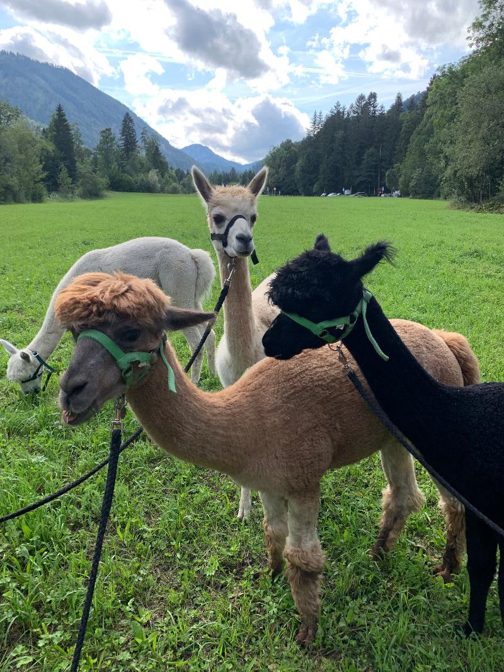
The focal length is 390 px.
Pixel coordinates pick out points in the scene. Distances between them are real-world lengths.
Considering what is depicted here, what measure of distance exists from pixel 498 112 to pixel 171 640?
1345 inches

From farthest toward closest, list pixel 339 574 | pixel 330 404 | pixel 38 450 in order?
pixel 38 450 > pixel 339 574 > pixel 330 404

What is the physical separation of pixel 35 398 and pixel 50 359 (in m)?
1.13

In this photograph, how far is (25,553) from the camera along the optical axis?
8.02 feet

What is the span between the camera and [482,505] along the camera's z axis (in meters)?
1.85

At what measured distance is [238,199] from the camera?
3309mm

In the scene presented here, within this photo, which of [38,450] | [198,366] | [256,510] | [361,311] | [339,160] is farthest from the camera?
[339,160]

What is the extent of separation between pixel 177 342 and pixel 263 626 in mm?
4245

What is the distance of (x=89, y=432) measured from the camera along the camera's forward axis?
379cm

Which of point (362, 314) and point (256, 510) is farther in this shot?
point (256, 510)

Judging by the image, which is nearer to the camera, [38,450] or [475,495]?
[475,495]

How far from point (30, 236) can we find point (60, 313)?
19171mm

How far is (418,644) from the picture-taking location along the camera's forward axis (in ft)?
6.72

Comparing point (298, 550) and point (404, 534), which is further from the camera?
point (404, 534)

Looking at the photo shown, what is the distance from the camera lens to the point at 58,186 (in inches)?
2280

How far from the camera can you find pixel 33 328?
6.46 m

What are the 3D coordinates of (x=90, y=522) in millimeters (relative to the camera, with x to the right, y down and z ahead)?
(-1161, 1337, 2822)

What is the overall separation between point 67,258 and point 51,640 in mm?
12073

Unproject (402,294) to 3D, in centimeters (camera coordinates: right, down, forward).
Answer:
(297, -82, 778)

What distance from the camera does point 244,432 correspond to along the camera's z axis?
193cm

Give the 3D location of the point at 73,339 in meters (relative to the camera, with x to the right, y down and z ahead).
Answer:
(-0.73, 0.01, 1.62)

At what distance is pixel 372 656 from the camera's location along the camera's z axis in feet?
6.68

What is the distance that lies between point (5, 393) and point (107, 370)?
3.80 metres
